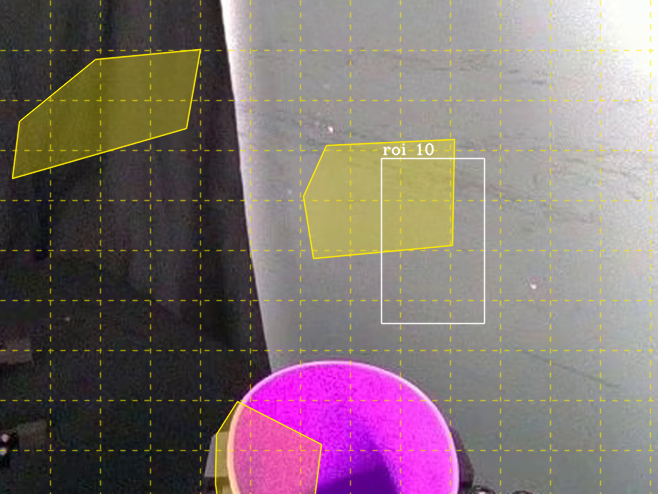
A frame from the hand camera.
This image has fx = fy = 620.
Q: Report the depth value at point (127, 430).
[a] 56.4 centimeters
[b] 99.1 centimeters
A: [a] 56.4 centimeters
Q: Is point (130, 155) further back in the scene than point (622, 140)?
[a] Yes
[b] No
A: [a] Yes
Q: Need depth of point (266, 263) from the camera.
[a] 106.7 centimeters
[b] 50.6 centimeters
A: [a] 106.7 centimeters
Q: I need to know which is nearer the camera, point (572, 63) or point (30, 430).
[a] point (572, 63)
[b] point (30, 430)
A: [b] point (30, 430)
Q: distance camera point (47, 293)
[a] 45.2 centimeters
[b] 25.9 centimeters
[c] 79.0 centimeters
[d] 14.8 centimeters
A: [c] 79.0 centimeters
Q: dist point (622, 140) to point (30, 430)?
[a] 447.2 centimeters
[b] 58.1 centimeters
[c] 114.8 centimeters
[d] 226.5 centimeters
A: [b] 58.1 centimeters
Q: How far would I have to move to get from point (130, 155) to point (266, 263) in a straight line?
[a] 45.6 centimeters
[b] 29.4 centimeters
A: [b] 29.4 centimeters
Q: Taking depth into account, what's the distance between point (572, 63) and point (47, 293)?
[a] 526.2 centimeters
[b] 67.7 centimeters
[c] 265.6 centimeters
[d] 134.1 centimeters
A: [b] 67.7 centimeters
